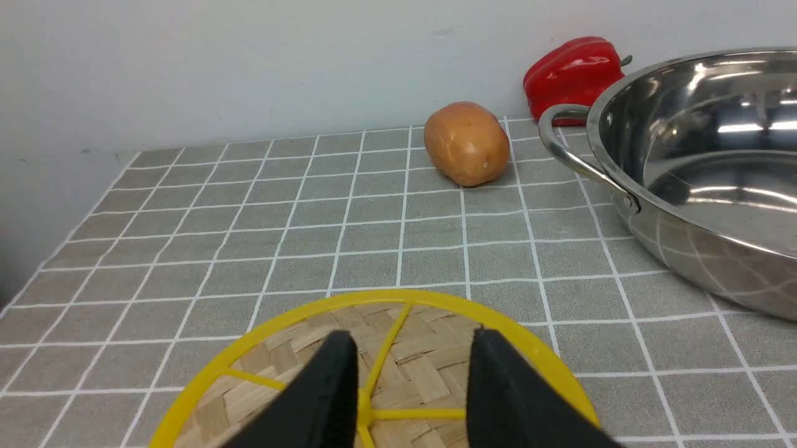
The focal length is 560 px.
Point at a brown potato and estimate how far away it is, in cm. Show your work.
Position in the image: (466, 139)
Endpoints: (432, 161), (500, 127)
Size in the image = sqrt((500 - 432)^2 + (161 - 127)^2) = 76 px
Physical size: about 6.0 cm
Distance = focal length * physical size / size in the image = 560 * 6.0 / 76 = 44.2 cm
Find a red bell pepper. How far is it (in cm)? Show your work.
Position in the image: (568, 78)
Endpoints: (524, 90), (630, 57)
Size in the image = sqrt((630 - 524)^2 + (90 - 57)^2) = 111 px
Physical size: about 10.3 cm
Distance = focal length * physical size / size in the image = 560 * 10.3 / 111 = 52.0 cm
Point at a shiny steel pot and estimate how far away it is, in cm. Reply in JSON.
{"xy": [693, 120], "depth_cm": 43.3}
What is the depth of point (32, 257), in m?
0.731
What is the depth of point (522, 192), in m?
0.437
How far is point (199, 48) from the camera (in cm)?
54.0
